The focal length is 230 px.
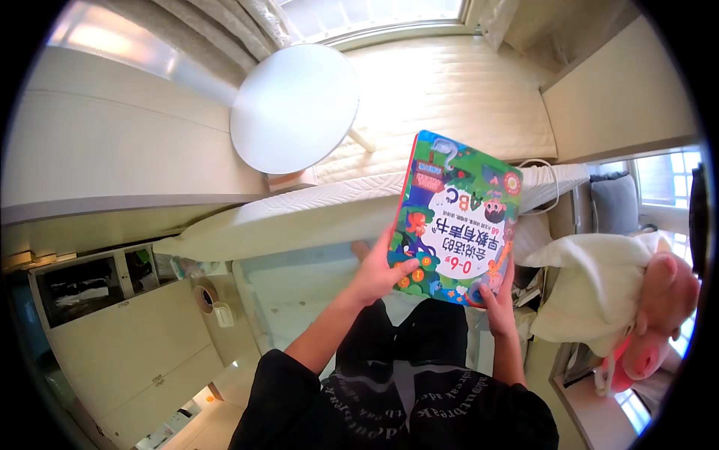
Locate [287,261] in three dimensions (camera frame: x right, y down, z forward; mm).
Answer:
(-391, 250, 1328)

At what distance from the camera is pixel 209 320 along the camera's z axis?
1.793m

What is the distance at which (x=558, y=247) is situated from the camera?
2.151ft

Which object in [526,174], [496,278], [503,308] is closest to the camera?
[503,308]

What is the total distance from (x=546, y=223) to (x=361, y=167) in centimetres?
93.0

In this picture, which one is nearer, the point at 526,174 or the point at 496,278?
the point at 496,278

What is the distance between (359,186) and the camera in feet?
1.822

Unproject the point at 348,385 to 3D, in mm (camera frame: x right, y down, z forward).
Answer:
(-8, 284, 325)

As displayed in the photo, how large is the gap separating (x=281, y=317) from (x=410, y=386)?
1306 millimetres

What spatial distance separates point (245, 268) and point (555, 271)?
1838 mm

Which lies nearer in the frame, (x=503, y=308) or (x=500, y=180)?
(x=503, y=308)

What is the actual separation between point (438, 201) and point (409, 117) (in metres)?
0.507

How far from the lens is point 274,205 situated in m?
0.596

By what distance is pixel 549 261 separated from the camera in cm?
69.3

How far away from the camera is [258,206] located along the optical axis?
60.8 centimetres

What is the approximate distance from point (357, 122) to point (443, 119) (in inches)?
12.40

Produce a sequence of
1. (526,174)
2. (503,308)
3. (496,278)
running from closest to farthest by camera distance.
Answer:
(503,308) → (496,278) → (526,174)

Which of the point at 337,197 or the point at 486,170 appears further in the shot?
the point at 337,197

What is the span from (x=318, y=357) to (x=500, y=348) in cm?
34.5

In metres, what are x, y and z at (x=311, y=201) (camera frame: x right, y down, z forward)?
(-0.103, -0.047, 0.576)

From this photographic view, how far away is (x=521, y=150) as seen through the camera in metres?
0.680

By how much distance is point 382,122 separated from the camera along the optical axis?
781mm

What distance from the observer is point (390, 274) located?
354 mm
